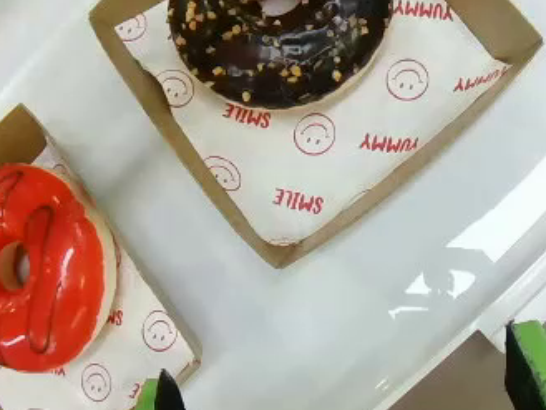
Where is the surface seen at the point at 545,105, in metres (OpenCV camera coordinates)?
(0.110, -0.039, 0.223)

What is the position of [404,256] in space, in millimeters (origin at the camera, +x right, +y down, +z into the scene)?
(52, 21, 234)

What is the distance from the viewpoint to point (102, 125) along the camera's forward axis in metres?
0.266

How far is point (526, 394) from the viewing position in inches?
4.29

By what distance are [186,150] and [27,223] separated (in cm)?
7.4

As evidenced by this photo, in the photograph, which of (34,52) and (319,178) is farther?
(34,52)

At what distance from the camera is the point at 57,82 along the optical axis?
0.898 feet

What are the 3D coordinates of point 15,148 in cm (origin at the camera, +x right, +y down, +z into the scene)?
(-12.0, -2.5, 26.3)

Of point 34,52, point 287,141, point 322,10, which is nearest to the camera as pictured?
point 322,10

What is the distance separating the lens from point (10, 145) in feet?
0.857

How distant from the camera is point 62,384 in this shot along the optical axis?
0.254 metres

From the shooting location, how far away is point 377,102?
23.5cm

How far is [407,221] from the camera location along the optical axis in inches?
9.22

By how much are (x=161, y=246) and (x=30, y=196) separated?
0.198ft

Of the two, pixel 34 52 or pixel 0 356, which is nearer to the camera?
pixel 0 356

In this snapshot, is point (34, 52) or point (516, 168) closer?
point (516, 168)

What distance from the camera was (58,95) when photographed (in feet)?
0.896

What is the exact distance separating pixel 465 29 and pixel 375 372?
0.143m

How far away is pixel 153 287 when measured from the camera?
246 millimetres

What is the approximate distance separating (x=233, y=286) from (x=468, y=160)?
0.109 m

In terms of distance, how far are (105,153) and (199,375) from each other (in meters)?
0.107

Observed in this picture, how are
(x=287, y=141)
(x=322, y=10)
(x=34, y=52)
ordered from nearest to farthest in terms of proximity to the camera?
1. (x=322, y=10)
2. (x=287, y=141)
3. (x=34, y=52)

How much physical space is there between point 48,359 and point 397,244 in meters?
0.153
